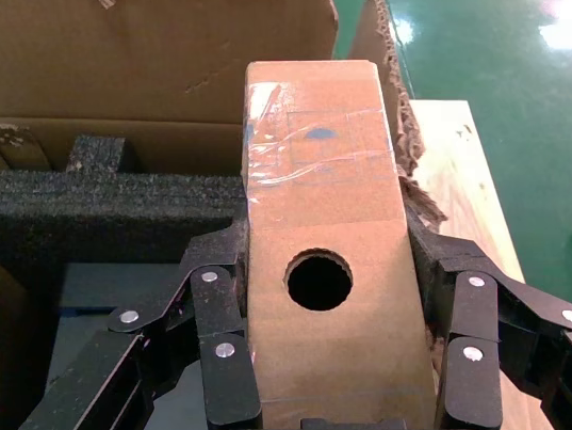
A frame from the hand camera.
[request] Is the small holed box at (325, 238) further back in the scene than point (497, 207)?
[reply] No
